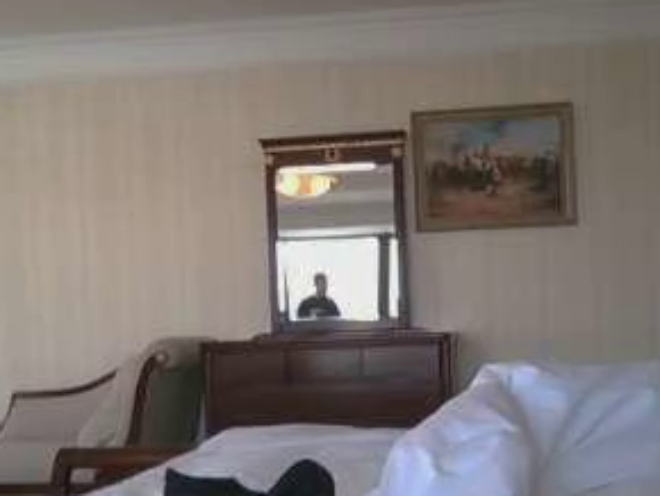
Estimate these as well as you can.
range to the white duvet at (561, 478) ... 1187 millimetres
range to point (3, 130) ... 5024 millimetres
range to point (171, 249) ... 4784 millimetres
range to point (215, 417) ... 4153 millimetres
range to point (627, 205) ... 4336 millimetres
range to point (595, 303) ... 4323 millimetres
